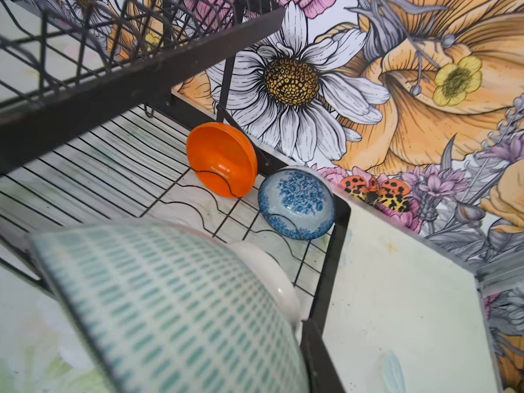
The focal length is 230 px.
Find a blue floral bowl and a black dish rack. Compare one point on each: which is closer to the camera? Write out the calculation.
Blue floral bowl: pixel (296, 201), depth ≈ 38.9 cm
Black dish rack: pixel (30, 159), depth ≈ 8.3 cm
Compare the depths: 8.3 < 38.9
Closer: black dish rack
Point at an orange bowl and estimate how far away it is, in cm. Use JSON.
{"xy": [220, 150], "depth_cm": 35.5}
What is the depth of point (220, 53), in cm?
16.3
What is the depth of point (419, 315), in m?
0.392
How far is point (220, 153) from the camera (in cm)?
36.0
